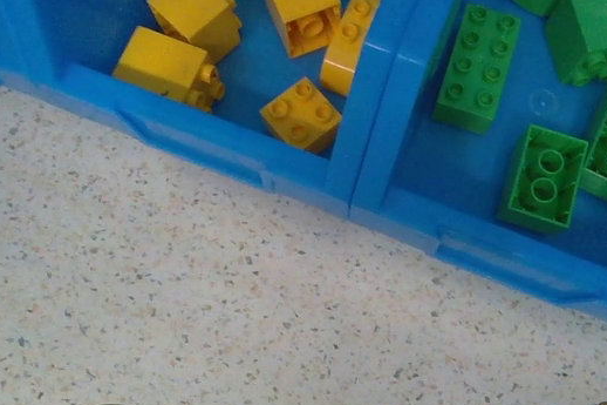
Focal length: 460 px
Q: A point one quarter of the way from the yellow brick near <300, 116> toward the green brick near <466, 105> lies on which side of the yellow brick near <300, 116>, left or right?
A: right
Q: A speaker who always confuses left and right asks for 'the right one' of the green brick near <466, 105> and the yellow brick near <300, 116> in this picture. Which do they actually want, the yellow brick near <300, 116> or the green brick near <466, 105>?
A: the yellow brick
